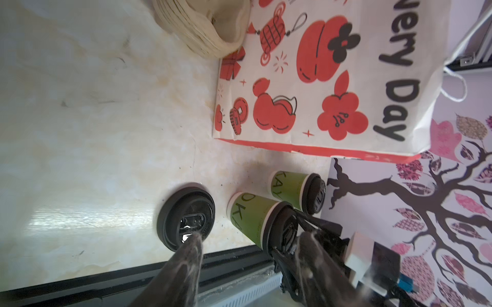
Q: Looking down the gripper's axis, how far ahead of the tips is the black lid near (x=187, y=214) (cm)? A rough figure will do.
A: 12 cm
Q: The black lid near (x=187, y=214) left of the gripper? Reply YES or NO.
A: YES
